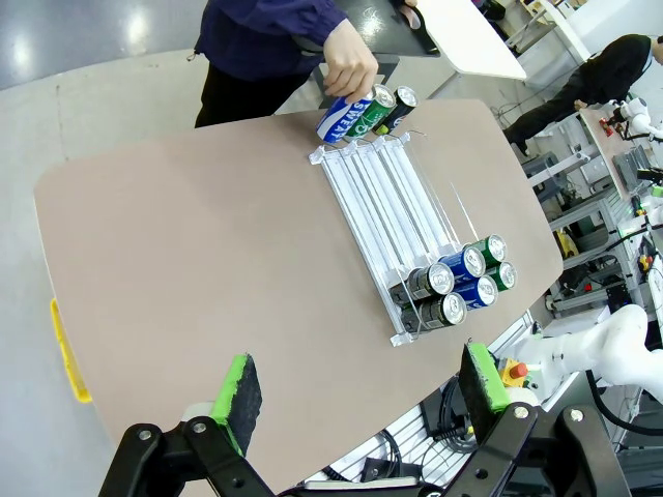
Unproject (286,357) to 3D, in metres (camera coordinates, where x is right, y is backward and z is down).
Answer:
(-0.068, -0.557, 0.159)

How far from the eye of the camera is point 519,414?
0.289ft

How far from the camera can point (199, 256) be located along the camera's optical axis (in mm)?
542

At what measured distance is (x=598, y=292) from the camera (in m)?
1.987

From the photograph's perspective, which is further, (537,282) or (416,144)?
(537,282)

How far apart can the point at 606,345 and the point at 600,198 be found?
1.602 meters

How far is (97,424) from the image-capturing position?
1.039m

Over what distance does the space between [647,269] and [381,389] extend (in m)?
2.303

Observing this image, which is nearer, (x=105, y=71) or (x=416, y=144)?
(x=416, y=144)

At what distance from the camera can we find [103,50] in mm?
1441

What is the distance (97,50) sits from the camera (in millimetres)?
1427

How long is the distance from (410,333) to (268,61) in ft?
2.026

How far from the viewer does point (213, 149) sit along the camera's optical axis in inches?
23.60

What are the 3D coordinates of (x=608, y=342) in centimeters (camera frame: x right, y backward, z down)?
(66.5, -70.9, 21.2)

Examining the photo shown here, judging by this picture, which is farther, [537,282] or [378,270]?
[537,282]

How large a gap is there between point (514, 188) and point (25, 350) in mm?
1687

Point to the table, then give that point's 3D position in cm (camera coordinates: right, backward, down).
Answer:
[188, 260], at (-21.2, -53.3, 1.0)

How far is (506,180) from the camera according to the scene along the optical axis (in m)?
0.964
